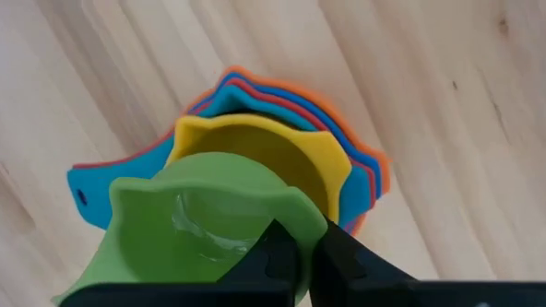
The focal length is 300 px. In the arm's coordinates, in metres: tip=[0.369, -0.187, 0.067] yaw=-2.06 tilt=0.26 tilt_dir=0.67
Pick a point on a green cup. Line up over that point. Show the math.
Green cup: pixel (194, 215)
Spot straight below the gripper: (318, 171)
Gap right in the picture: about -0.036 m
Gap up in the picture: about 0.002 m
Picture right, in the arm's axes = (cos(yaw), sin(yaw)) = (cos(-2.06), sin(-2.06)) = (-0.470, -0.883)
Picture up, in the arm's axes = (-sin(yaw), cos(yaw)) = (0.883, -0.470)
Move = gap right * picture right + gap up * picture up = -0.036 * (-0.470, -0.883) + 0.002 * (0.883, -0.470) = (0.019, 0.031) m
Goal = tip + move = (0.369, -0.187) + (0.019, 0.031) = (0.388, -0.156) m
Length of the move = sqrt(0.019^2 + 0.031^2) = 0.036 m
Already lined up (within 0.02 m)? 0.036 >= 0.02, so no
